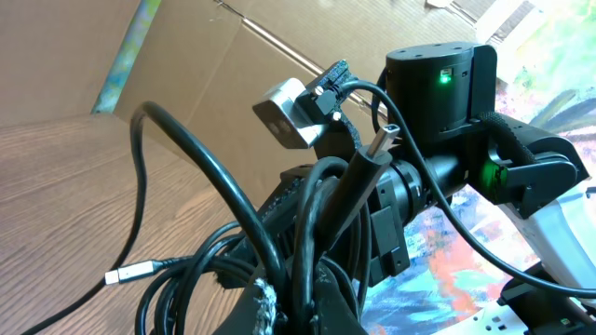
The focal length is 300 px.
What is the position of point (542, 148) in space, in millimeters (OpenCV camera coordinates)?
(182, -15, 224)

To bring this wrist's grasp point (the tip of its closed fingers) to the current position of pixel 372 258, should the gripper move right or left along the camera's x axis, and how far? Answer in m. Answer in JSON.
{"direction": "right", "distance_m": 0.044}

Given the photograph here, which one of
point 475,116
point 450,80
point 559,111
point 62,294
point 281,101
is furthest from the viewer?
point 559,111

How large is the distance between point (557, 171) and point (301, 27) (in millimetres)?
686

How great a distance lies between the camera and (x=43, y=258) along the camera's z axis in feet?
1.464

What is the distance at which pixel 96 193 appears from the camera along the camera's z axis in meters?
0.608

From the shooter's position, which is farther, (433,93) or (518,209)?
(518,209)

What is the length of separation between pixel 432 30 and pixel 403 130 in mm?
663

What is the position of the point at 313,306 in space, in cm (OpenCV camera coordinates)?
(0.3, 3.2, 7.0)

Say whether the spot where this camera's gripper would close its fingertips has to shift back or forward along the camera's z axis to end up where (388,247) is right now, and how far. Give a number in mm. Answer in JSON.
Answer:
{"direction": "forward", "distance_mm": 83}

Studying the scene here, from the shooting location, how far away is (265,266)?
0.248 feet

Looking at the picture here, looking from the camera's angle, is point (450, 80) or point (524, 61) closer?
point (450, 80)

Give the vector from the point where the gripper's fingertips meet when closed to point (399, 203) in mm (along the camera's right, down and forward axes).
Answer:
(70, -9, 112)

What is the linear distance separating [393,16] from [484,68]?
62.0 cm

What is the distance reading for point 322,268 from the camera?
3.33 inches

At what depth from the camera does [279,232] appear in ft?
0.602

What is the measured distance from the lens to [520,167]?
21.7 centimetres

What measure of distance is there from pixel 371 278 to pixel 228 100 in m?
0.758

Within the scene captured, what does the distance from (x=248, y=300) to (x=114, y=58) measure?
91.6 cm

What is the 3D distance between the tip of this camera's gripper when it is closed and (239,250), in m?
0.089

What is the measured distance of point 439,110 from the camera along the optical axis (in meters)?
0.214

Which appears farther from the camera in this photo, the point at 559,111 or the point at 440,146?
the point at 559,111

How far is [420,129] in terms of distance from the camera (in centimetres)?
22.2

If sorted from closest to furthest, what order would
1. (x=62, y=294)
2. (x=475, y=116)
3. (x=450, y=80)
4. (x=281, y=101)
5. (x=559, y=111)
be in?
(x=281, y=101) < (x=450, y=80) < (x=475, y=116) < (x=62, y=294) < (x=559, y=111)

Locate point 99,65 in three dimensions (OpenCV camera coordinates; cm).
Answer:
(-50.1, -25.6, 75.1)

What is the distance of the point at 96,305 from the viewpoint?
0.434 metres

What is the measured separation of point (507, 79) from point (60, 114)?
111.7cm
